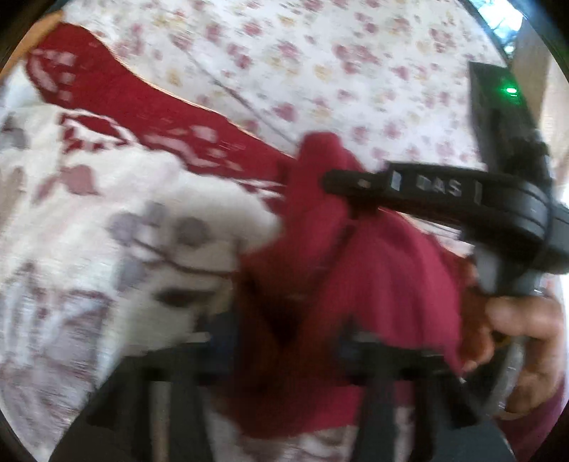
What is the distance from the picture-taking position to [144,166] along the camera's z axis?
0.146 metres

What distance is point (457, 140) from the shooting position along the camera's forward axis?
12.38 inches

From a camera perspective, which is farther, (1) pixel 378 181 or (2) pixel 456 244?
(2) pixel 456 244

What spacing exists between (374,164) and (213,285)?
0.301 meters

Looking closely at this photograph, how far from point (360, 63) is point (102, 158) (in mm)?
350

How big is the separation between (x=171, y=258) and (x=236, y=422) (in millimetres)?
108

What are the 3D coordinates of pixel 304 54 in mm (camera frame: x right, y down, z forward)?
(32, -255, 223)

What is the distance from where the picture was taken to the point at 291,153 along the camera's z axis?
30.1cm

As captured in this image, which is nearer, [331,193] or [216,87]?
[331,193]

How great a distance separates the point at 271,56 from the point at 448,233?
0.514 meters

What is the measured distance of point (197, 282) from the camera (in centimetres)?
12.7

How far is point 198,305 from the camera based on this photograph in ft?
0.392

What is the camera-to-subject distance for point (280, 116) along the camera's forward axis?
10.52 inches

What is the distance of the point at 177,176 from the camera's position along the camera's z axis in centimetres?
16.1

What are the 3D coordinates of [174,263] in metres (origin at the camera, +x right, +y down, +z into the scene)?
(-0.068, 0.016, 0.126)

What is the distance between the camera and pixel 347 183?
0.136 m

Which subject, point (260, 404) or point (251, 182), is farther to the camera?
point (251, 182)
